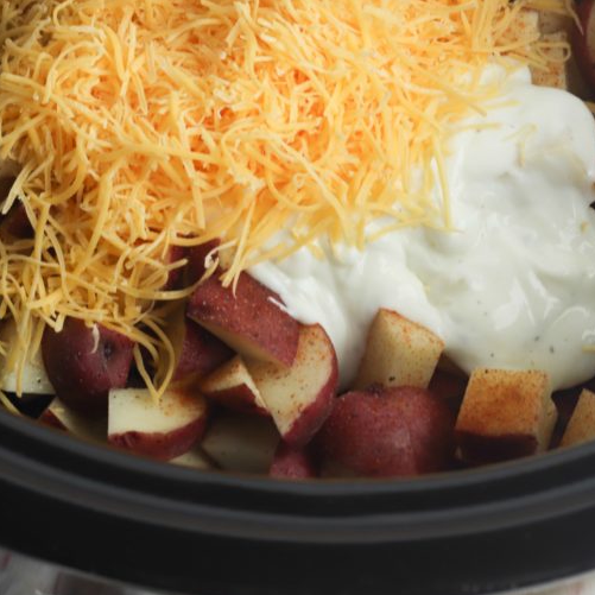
Not the pixel distance, the real one: how far is the sour cream dollop near <492, 248> from the red potato chunk near <386, 434>?
60 mm.

Not the pixel distance, the real one: how far is the point at <418, 16> from the point at <386, 361>?
84 mm.

Not the pixel distance, the real one: how far is the point at <577, 13> from the point at <206, 418>?
150 mm.

Distance of the point at <418, 16> from the lens?
454 mm.

Camera-to-red potato chunk near <386, 434> range?
414 mm.

From the camera's point of view, is the point at <206, 418> or the point at <577, 13> farther away?
The point at <577, 13>.

290 mm: is the sour cream dollop near <492, 248> farther than that from the camera? Return a boolean.
True

Compute the depth of the point at <386, 361> in camera coordinates.
435 mm.

